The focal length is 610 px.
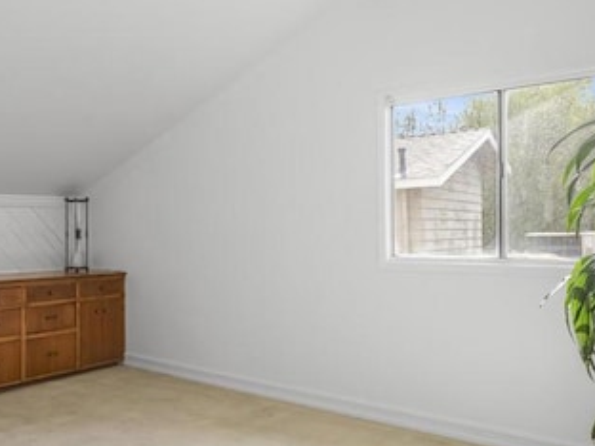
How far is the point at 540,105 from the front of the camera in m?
3.49

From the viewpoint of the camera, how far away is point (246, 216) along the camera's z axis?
439cm

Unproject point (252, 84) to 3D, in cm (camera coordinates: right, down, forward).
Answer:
(-34, -99, 435)

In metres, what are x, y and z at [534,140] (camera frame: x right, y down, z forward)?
(1.25, -0.44, 3.52)

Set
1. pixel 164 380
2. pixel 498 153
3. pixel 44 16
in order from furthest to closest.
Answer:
pixel 164 380 → pixel 498 153 → pixel 44 16

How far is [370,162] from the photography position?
12.7 feet

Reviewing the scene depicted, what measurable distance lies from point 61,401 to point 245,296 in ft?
4.78

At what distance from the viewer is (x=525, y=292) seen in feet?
11.2

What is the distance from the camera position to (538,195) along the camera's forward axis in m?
3.49

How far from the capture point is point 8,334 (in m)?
4.10

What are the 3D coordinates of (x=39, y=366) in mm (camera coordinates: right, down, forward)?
(-1940, 1082, 4316)

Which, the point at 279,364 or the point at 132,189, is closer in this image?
the point at 279,364

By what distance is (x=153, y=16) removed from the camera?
344 cm

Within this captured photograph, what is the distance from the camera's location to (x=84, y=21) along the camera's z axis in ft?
10.6

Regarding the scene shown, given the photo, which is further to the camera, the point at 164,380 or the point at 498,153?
the point at 164,380

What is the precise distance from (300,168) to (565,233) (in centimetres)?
160

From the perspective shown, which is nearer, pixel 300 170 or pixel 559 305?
pixel 559 305

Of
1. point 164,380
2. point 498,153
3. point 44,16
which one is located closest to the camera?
point 44,16

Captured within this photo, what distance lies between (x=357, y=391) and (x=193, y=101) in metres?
2.37

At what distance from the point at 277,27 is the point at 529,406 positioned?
270 cm

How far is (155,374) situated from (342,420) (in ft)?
5.53

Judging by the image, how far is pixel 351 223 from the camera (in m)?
3.93

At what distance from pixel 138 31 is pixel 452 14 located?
181cm
